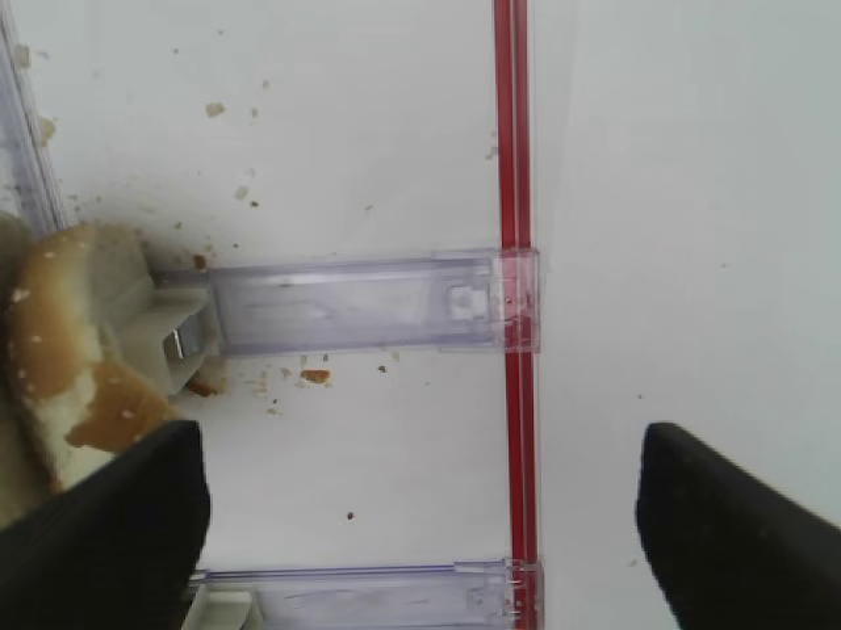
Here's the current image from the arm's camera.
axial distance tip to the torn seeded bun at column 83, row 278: 0.05 m
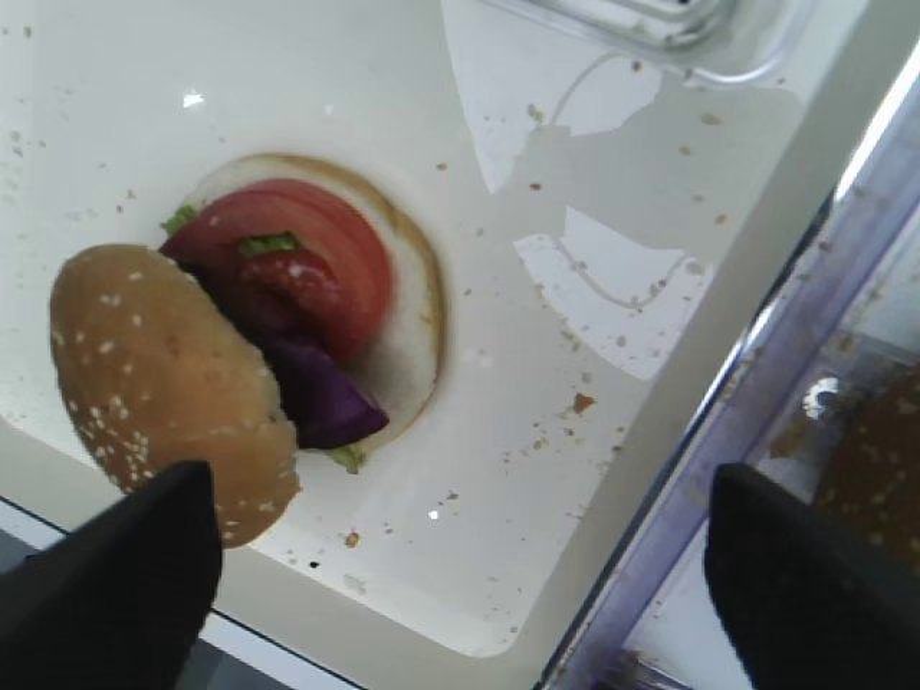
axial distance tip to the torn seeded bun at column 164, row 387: 0.05 m
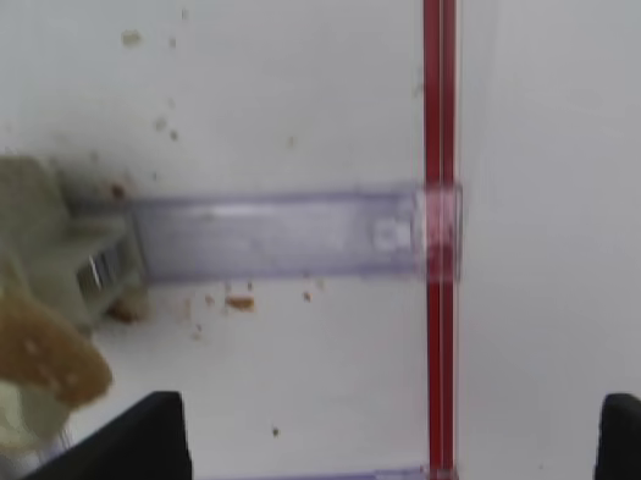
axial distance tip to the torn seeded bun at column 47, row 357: 0.03 m
